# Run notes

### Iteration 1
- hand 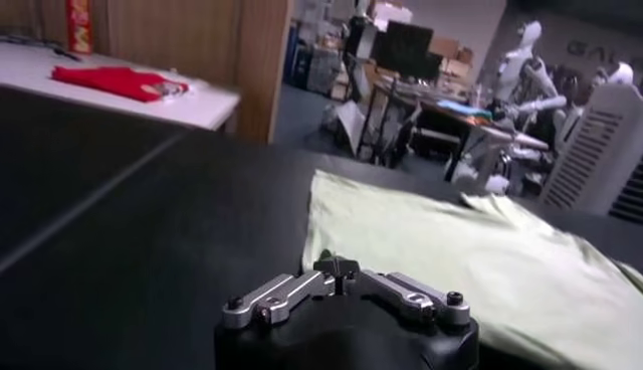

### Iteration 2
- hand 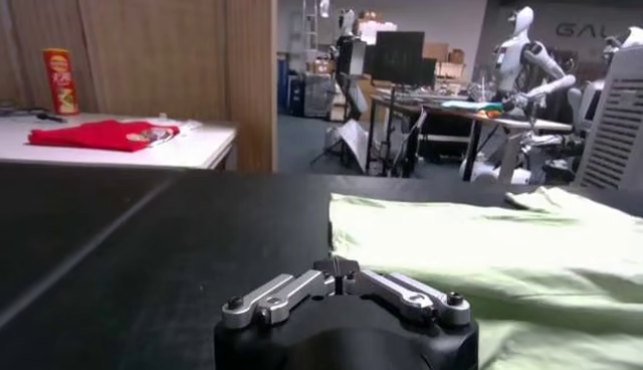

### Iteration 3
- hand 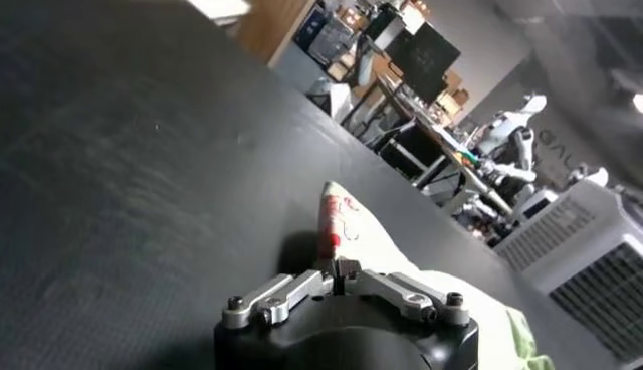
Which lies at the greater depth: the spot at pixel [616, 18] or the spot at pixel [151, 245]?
spot at pixel [616, 18]
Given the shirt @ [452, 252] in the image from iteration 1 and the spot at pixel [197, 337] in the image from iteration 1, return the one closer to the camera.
spot at pixel [197, 337] in the image from iteration 1
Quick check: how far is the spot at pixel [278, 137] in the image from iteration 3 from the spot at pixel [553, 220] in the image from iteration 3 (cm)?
152.6
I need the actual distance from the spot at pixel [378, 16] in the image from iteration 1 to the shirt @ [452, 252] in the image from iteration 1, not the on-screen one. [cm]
731.4
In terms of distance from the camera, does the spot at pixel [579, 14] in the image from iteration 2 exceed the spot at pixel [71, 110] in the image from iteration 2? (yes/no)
Yes
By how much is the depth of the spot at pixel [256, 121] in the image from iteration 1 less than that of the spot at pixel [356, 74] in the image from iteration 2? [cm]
174.4
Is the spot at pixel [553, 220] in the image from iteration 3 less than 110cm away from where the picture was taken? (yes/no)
No
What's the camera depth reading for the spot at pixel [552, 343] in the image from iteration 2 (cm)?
25.5
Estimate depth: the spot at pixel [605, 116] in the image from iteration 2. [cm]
135.7
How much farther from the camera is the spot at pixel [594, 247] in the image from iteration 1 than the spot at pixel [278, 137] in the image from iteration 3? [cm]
20.6
